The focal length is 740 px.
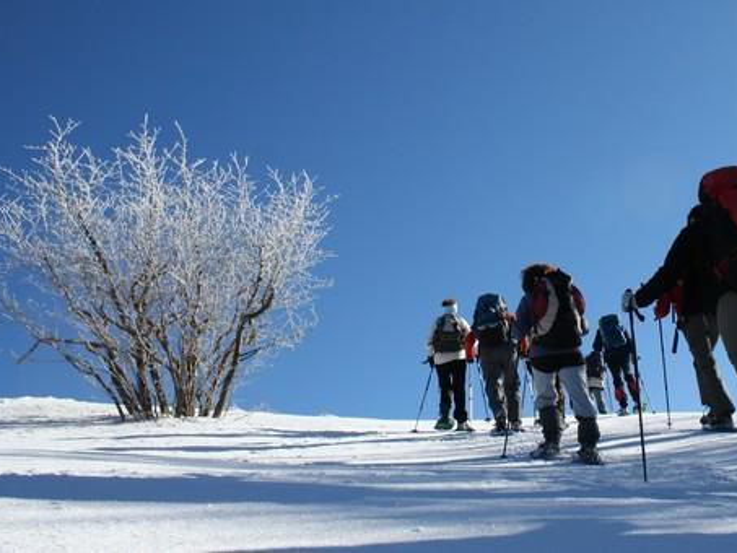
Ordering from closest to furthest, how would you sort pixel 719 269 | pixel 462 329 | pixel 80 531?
pixel 80 531 → pixel 719 269 → pixel 462 329

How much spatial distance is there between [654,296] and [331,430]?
22.6 ft

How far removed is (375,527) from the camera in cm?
260

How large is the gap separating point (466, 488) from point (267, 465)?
2102 millimetres

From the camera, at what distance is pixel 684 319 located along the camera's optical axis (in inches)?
283

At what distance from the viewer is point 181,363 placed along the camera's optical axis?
37.8ft

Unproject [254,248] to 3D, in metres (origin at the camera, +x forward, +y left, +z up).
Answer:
(12.35, 1.89, 0.47)

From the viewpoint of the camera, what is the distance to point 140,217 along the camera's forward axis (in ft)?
38.3

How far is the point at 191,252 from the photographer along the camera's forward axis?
1176 cm

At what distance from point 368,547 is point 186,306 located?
9754mm

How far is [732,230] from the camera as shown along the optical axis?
4331mm

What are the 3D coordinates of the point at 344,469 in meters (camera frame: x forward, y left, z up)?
(5.19, 0.17, -1.36)

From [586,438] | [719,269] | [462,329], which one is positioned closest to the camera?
[719,269]

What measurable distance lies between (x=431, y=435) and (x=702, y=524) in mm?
6993

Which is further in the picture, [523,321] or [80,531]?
[523,321]

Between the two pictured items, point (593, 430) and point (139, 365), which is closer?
point (593, 430)

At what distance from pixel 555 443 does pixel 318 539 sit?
170 inches

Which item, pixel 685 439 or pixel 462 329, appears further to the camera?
pixel 462 329

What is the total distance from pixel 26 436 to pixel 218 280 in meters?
3.93

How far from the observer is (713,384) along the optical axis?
723 centimetres

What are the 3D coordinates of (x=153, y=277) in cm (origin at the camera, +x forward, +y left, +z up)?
(1150, 330, -1)

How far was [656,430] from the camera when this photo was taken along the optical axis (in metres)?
7.98

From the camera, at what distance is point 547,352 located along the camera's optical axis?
6.36m
